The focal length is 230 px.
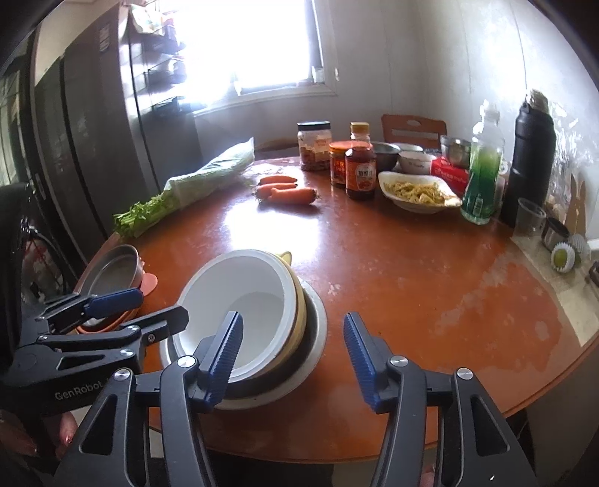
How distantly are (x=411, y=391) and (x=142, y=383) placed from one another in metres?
0.095

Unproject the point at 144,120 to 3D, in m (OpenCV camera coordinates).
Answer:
(-0.690, -0.623, 0.752)

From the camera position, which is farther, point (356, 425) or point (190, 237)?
point (190, 237)

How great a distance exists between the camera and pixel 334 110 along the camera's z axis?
4.014ft

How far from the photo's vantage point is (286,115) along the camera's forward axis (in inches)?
49.46

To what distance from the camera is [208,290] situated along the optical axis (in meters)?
0.192

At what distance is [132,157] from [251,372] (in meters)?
1.054

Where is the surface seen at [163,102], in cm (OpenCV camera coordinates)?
(-65.2, -75.8, 80.8)

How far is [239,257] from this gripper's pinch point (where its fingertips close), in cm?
8.4

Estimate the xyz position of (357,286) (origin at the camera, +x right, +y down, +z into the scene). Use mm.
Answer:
(72, 35, 263)

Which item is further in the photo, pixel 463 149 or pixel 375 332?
pixel 463 149

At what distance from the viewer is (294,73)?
114.5 cm

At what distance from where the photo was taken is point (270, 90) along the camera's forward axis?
115.4cm

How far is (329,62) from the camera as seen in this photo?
3.360 ft

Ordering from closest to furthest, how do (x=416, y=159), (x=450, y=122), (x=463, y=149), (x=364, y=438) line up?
(x=364, y=438) < (x=463, y=149) < (x=416, y=159) < (x=450, y=122)

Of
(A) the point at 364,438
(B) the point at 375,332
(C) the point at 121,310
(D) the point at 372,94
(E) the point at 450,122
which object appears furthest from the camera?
(D) the point at 372,94

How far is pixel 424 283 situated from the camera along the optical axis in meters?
0.251

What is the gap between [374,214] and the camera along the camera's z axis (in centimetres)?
39.2

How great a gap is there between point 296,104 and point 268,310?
1422 millimetres

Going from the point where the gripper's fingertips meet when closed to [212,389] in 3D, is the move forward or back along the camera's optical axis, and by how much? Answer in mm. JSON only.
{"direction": "back", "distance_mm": 61}

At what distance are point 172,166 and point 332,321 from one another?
3.933 ft

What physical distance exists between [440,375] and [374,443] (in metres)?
0.112

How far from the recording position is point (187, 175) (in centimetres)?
46.5

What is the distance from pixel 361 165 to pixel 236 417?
0.426 meters

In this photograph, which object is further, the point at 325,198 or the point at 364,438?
the point at 325,198

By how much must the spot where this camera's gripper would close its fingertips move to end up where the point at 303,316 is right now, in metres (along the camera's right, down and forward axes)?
(0.005, 0.006, 0.030)

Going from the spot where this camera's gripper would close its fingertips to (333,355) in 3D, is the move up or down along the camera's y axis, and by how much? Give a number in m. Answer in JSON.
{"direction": "down", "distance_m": 0.054}
